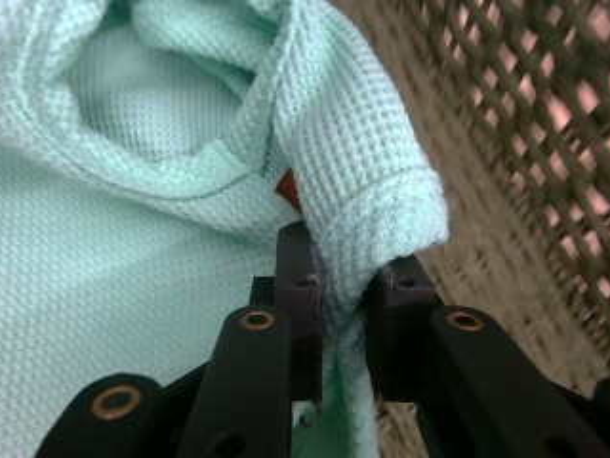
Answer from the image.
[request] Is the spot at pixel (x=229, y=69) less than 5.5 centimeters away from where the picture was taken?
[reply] no
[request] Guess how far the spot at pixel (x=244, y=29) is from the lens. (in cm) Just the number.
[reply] 11.1
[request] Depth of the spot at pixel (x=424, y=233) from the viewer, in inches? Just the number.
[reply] 3.5
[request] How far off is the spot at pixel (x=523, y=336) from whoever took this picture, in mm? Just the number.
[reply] 146
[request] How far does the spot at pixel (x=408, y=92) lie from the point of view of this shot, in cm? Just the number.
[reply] 15.5
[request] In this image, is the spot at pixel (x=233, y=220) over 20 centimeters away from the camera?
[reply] no
